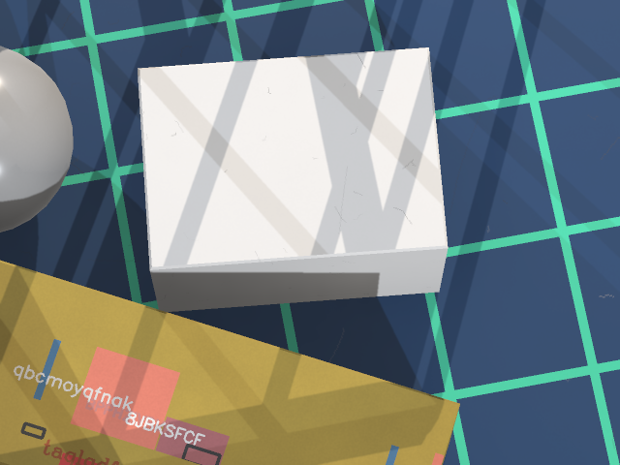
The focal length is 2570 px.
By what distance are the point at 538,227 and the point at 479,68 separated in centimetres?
6.3

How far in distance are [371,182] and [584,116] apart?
10.8 centimetres

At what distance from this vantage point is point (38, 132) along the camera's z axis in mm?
868

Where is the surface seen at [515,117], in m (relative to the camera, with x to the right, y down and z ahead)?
(0.075, -0.042, 0.929)

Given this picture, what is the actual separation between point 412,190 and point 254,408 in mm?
93

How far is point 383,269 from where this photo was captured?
874mm

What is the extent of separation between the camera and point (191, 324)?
2.746 ft

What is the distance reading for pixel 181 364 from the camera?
2.734 feet

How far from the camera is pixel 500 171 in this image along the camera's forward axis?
36.34 inches

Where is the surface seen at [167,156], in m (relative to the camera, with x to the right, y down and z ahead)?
(-0.048, -0.026, 0.861)

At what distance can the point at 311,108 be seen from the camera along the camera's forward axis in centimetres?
86.6

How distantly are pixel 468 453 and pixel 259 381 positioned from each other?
100mm

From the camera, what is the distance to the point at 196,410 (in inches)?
32.65

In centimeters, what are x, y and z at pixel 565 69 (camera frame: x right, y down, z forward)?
(9.3, -5.9, 93.4)

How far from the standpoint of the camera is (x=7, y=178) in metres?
0.864

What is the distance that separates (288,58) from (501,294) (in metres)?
0.118

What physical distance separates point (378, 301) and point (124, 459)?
129 millimetres

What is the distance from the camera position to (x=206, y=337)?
83.6cm

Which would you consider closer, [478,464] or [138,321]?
[138,321]

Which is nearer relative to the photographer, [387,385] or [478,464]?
[387,385]
